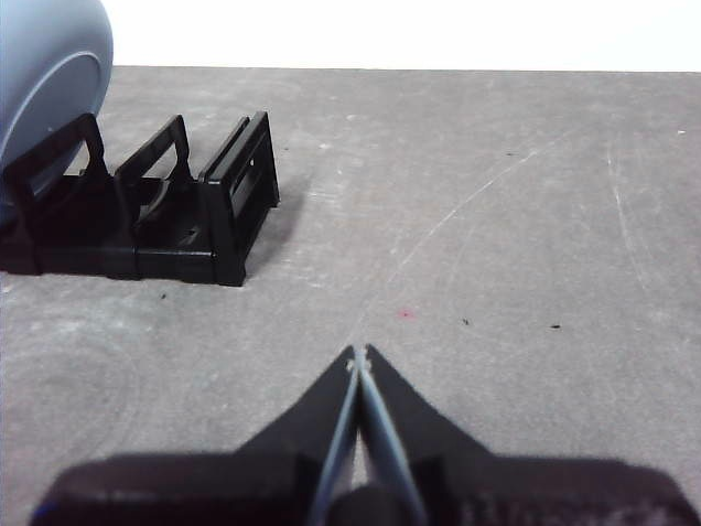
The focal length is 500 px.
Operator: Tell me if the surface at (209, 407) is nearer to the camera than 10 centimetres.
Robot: No
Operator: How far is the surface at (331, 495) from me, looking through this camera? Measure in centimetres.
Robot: About 8.5 centimetres
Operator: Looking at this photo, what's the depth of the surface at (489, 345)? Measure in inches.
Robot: About 11.2 inches
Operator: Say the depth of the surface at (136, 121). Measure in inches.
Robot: About 22.7 inches
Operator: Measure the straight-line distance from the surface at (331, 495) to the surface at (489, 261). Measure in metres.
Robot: About 0.283 metres
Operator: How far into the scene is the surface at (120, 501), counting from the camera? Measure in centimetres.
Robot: About 5.2 centimetres
